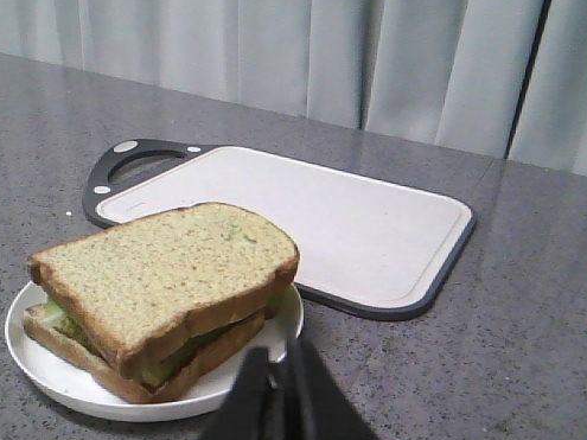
Input: I'm checking: pixel 174,351 further than 10in from the camera? Reply YES or NO.
Output: YES
Input: How much larger is the depth of pixel 508,263 than that of pixel 260,337? No need to be exact.
Output: 5in
Input: For this image, determine the depth of pixel 454,413. No need to be exact.
Output: 13in
Input: Estimate how far from the lens pixel 401,164 is. No need to be exact.
Output: 28in
Input: which one closer to camera, pixel 91,425 or pixel 563,269?
Output: pixel 91,425
